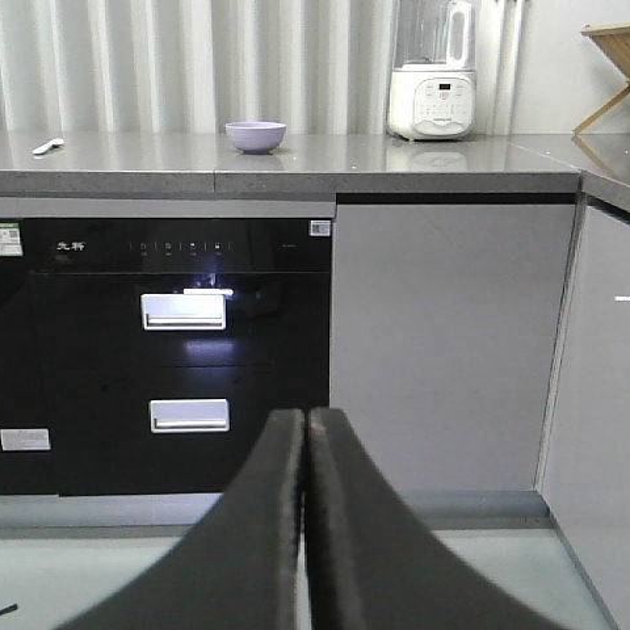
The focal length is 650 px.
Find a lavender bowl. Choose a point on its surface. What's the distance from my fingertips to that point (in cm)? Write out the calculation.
Where the fingertips would meet: pixel (309, 456), depth ~ 12.0 cm
Lavender bowl: pixel (251, 137), depth ~ 139.7 cm
Forward = object depth - fingertip depth = 139.7 - 12.0 = 127.7 cm
Right of the fingertips ~ -12.4 cm
Down from the fingertips ~ -36.6 cm
Straight-line distance = sqrt(forward**2 + right**2 + down**2) = sqrt(127.7**2 + (-12.4)**2 + (-36.6)**2) = 133.4 cm
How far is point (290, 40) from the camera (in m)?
1.67
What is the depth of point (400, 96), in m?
1.58
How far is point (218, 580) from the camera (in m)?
0.07
